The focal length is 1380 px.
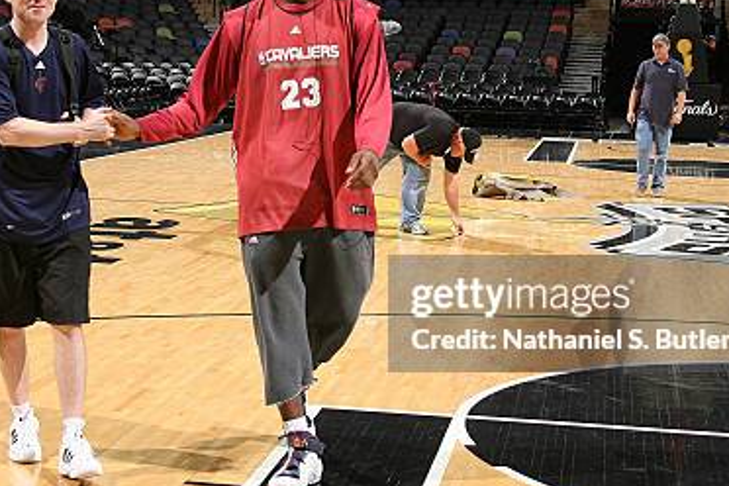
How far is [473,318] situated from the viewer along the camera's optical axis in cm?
765

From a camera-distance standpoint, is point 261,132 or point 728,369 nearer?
point 261,132

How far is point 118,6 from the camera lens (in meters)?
27.5

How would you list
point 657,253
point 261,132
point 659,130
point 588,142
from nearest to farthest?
point 261,132
point 657,253
point 659,130
point 588,142

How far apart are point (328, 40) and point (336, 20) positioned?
75mm

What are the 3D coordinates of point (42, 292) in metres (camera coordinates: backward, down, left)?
(-4.52, 0.17, 1.07)

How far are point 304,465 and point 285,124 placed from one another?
112cm

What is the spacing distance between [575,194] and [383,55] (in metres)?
10.1

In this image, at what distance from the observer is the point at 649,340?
7.25 meters

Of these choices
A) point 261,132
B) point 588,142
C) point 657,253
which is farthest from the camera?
point 588,142

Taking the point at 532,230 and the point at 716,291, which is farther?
the point at 532,230

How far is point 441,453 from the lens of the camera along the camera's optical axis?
5.10 metres

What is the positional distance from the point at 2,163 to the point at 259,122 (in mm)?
853

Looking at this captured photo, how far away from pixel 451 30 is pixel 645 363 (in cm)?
2117

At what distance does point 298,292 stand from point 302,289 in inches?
1.0

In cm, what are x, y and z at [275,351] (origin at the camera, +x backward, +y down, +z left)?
(-446, 35, 29)

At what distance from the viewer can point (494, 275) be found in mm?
9056

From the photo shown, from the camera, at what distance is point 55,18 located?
26.2 metres

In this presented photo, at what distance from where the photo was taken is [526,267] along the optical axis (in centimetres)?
926

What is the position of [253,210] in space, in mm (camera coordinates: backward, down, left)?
(-4436, -104, 357)

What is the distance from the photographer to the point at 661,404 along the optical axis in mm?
5933

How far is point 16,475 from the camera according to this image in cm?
462

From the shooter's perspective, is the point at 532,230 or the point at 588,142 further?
the point at 588,142
